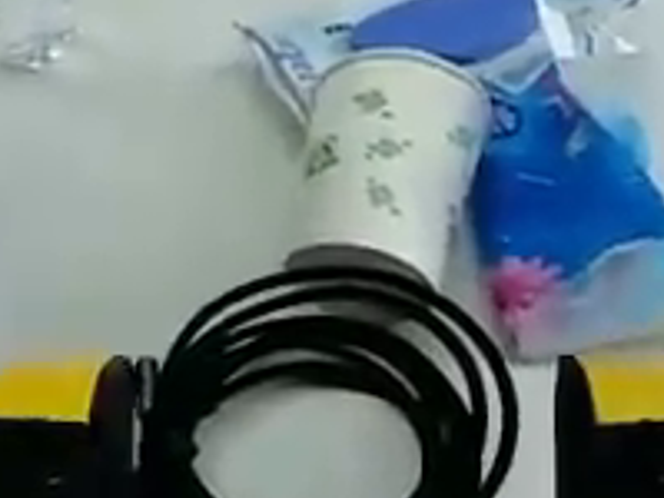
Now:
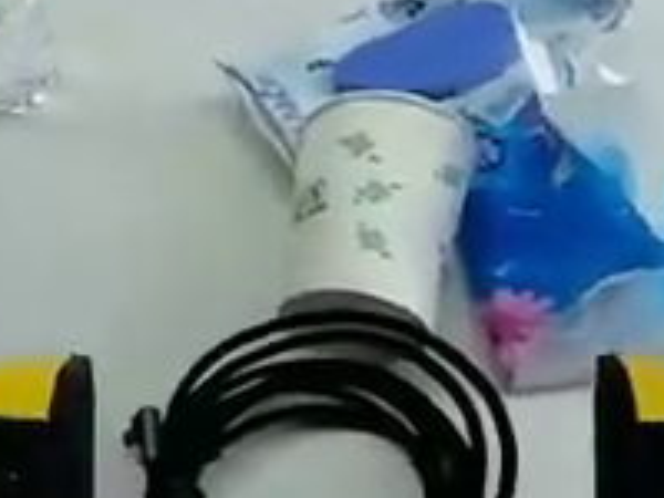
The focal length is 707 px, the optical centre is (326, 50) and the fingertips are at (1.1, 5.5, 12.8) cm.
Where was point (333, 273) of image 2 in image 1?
[341, 228]
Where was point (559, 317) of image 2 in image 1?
[566, 284]
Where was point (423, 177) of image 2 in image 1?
[436, 137]
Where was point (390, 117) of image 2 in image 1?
[404, 75]
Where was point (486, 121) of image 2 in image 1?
[502, 88]
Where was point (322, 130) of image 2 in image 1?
[336, 87]
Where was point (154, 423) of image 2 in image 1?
[151, 374]
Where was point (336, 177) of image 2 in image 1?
[348, 133]
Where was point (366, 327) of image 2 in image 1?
[372, 284]
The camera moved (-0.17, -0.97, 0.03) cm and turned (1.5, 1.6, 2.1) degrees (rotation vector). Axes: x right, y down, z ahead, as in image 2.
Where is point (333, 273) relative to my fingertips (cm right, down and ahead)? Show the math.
Match in image 1: (341, 228)
Lens distortion: too large to triangulate
Depth ~ 21.7 cm
Right of the camera ~ 0.2 cm
Down from the camera ~ 7.1 cm
Offset = (right, down, depth) - fingertips = (0.2, 7.1, 21.7) - (1.1, 5.5, 12.8) = (-0.9, 1.6, 8.9) cm
Between the fingers? no
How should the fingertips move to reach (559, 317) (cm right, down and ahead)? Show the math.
Match in image 1: (566, 284)
Lens distortion: too large to triangulate
Depth ~ 21.8 cm
Right of the camera ~ 7.9 cm
Down from the camera ~ 9.0 cm
Offset = (right, down, depth) - fingertips = (7.9, 9.0, 21.8) - (1.1, 5.5, 12.8) = (6.8, 3.5, 9.0) cm
Between the fingers? no
